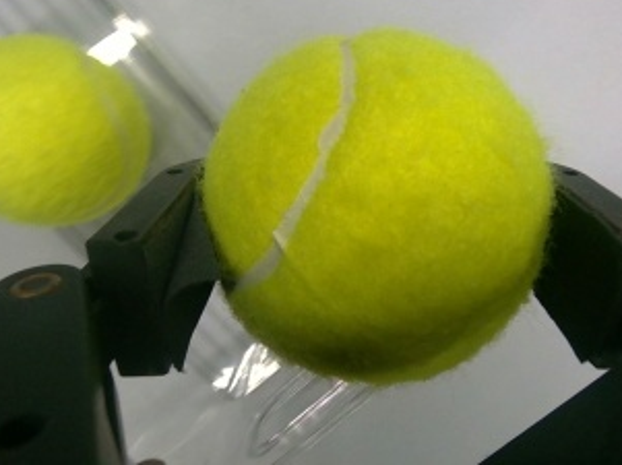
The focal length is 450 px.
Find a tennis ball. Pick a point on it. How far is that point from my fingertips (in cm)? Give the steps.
Where the fingertips would meet: pixel (367, 197), depth: about 10.8 cm
Tennis ball: pixel (36, 120), depth: about 12.9 cm
Forward = object depth - fingertip depth = 12.9 - 10.8 = 2.1 cm
Right of the fingertips: about -9.5 cm
Down from the fingertips: about -2.3 cm
Total distance = sqrt(forward^2 + right^2 + down^2) = sqrt(2.1^2 + (-9.5)^2 + (-2.3)^2) = 10.0 cm
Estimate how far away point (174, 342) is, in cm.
8.3
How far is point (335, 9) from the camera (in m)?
0.20
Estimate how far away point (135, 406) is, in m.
0.22
